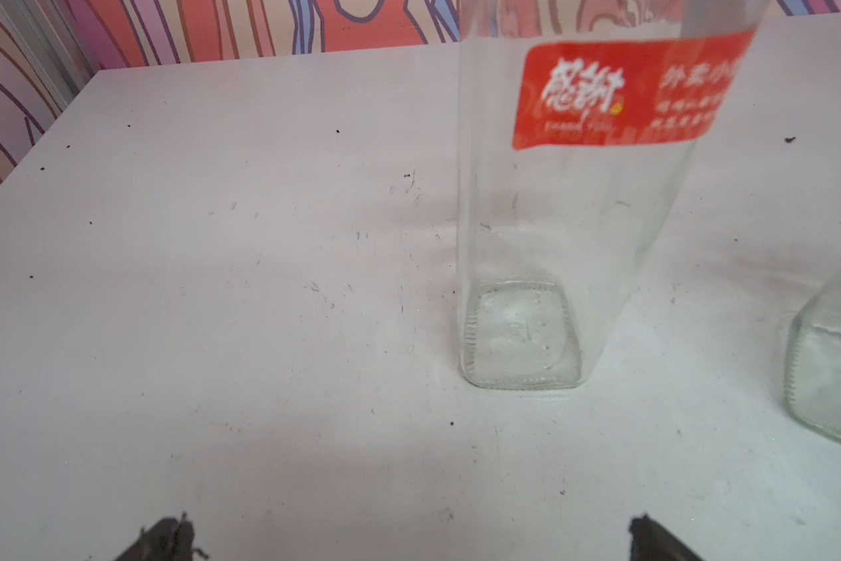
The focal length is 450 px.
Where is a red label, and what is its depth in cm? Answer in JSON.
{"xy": [604, 93], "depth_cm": 8.6}
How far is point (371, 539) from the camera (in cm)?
15.4
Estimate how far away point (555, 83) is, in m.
0.085
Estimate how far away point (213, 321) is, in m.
0.217
